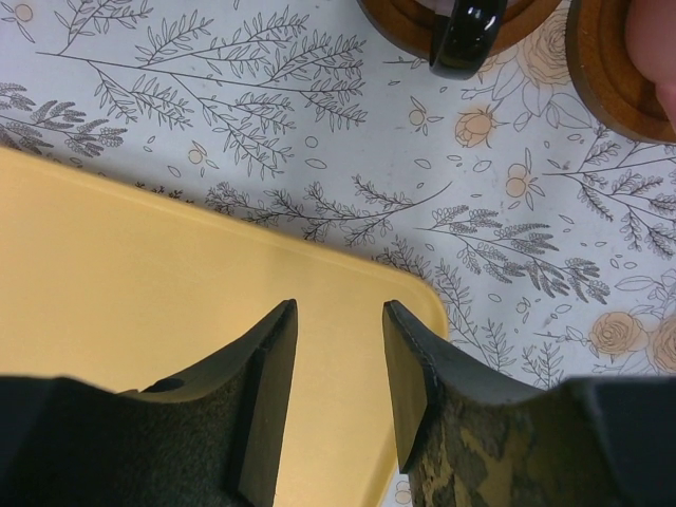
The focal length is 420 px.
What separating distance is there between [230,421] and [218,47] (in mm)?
198

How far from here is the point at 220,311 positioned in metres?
0.235

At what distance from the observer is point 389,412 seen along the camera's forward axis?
0.246m

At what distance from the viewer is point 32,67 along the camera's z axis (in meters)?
0.210

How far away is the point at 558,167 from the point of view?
0.703 feet

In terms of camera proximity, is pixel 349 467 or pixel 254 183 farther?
pixel 349 467

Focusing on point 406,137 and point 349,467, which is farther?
point 349,467

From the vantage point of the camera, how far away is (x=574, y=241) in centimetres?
22.3

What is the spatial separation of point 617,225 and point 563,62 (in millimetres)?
90

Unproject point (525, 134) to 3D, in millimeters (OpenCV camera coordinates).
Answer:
(94, -64, 211)

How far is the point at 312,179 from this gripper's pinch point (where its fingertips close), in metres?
0.093

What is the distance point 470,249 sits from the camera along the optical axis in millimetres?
225

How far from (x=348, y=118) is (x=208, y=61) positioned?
0.249 feet

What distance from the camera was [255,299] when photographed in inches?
9.18

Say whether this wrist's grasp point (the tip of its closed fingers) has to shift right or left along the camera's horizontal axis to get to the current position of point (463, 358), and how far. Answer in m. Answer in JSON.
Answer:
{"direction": "right", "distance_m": 0.028}

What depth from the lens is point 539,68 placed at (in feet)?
0.669

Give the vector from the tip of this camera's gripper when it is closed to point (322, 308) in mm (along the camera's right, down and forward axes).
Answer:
(-10, 10, 84)

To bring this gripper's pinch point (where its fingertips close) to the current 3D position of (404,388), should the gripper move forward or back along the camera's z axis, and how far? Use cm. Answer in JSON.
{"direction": "back", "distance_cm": 4.7}

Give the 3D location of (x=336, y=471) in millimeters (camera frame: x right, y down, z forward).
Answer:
(-3, 133, 256)

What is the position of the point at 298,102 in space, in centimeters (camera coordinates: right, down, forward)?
(-2.2, -7.9, 21.1)

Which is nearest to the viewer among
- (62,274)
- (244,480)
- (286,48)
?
(244,480)

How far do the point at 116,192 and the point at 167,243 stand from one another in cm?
3.7

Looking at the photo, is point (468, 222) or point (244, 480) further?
point (468, 222)

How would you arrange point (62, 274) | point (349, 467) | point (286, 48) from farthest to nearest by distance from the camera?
point (349, 467), point (62, 274), point (286, 48)

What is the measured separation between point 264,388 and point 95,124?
19.6cm

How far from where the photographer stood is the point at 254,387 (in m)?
0.080

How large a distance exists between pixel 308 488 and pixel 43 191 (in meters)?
0.233
